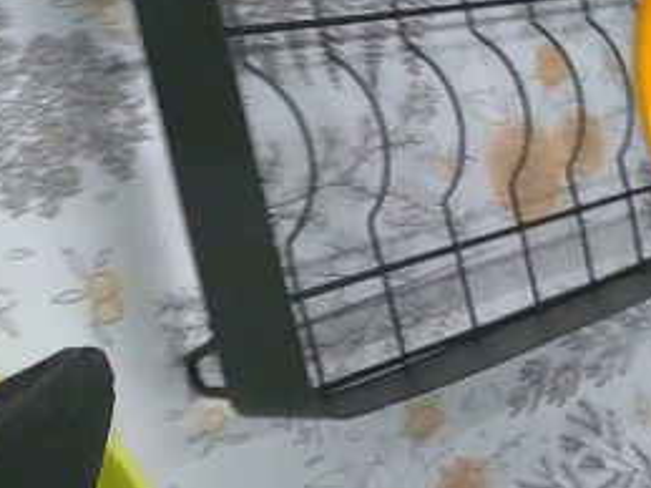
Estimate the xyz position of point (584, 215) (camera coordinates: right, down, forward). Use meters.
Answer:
(0.118, -0.013, 0.443)

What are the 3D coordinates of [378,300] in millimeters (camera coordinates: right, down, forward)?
(21, 22, 375)

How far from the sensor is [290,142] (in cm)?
36.1

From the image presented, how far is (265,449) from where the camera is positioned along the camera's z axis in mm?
342

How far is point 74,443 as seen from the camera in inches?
5.42

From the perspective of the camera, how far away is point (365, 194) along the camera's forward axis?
377 millimetres

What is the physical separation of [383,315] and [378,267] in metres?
0.036

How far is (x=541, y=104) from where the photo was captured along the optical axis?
435 millimetres

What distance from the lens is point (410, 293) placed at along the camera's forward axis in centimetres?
38.4

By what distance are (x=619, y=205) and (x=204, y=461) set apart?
0.776ft

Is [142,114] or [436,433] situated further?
[436,433]

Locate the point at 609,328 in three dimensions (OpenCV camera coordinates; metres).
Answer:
(0.131, 0.039, 0.446)

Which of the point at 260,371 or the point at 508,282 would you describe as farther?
the point at 508,282

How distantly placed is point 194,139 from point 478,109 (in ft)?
0.537

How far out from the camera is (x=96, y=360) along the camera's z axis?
0.150m

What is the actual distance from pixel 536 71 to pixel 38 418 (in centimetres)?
35.1

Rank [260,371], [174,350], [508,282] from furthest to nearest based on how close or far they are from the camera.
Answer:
[508,282], [174,350], [260,371]

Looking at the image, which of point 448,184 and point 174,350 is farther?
point 448,184

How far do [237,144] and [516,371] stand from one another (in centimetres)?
19.2

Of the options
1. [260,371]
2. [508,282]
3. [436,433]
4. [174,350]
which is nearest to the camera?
[260,371]

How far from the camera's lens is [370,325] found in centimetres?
37.2

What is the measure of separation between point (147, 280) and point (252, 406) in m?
0.059

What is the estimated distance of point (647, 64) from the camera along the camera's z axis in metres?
0.210
